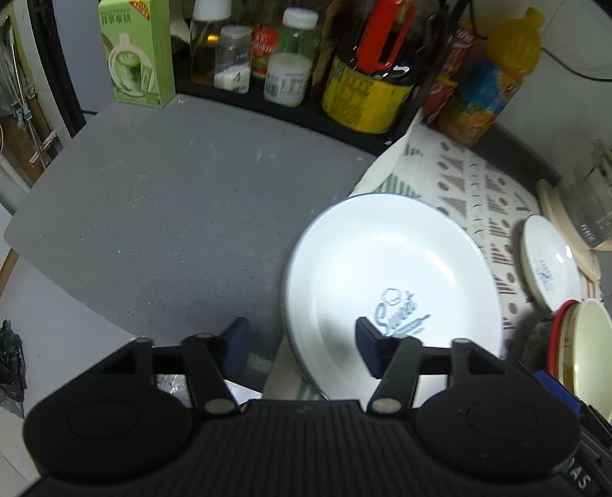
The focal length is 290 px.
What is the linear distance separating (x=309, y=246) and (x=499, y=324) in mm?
191

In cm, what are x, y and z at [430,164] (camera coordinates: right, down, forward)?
(17.6, -12.4, 35.0)

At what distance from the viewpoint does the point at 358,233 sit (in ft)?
0.825

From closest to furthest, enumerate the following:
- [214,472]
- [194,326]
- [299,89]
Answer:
[214,472] → [194,326] → [299,89]

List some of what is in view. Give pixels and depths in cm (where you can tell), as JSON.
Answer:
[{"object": "kettle", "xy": [585, 198]}, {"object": "grey mat", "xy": [153, 215], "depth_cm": 24.7}, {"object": "big plate", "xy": [389, 274], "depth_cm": 25.1}, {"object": "small plate", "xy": [550, 260]}]

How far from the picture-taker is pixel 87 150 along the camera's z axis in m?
0.265

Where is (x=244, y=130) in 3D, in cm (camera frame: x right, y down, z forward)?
(-7.0, -15.0, 31.5)

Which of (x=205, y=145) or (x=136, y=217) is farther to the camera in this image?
(x=205, y=145)

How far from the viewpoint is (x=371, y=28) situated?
20.5 cm

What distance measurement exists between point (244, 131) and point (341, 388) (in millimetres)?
292

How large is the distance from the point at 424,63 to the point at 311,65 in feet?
0.450

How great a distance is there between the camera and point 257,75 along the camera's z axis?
1.078 ft

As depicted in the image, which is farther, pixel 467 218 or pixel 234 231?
pixel 467 218

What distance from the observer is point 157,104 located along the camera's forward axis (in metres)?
0.306

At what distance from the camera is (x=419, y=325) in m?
0.236

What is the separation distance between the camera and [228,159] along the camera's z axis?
29.1 centimetres

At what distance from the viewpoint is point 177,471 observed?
3.7cm

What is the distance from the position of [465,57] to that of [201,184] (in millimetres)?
407
